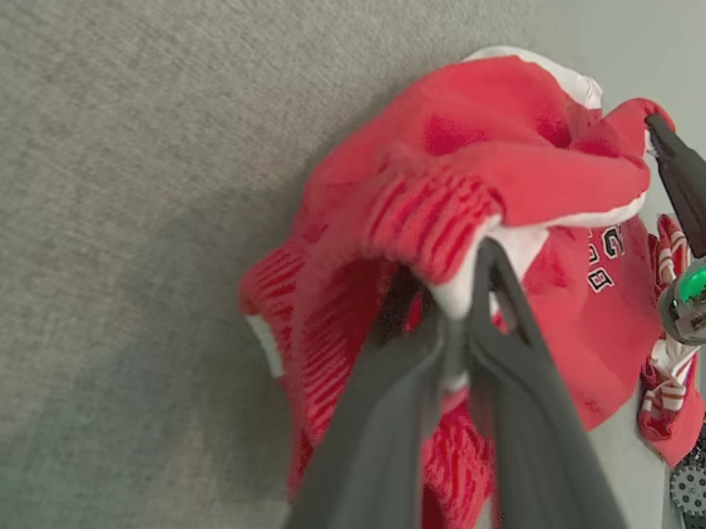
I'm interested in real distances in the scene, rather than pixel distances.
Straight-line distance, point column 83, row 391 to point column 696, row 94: 929 millimeters.
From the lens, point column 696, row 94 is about 816 millimeters away.
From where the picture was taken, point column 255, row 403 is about 144 millimeters away.
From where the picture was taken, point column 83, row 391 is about 114 millimeters away.
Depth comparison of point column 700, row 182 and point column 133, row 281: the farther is point column 700, row 182.
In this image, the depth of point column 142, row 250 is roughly 121 millimeters.
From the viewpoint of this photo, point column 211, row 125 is 131 millimeters away.
